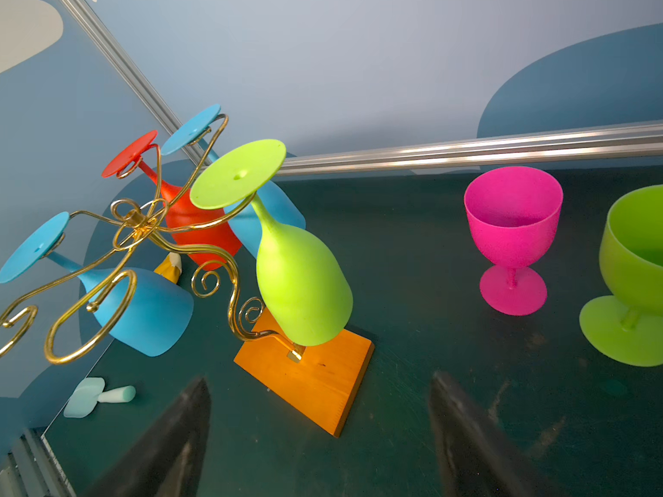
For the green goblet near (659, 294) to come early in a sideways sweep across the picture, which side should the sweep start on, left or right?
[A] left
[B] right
B
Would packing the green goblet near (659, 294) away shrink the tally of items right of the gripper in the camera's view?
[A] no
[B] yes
B
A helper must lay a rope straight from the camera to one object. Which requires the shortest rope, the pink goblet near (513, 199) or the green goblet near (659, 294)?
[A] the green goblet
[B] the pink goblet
A
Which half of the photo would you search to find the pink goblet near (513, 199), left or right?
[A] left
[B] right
B
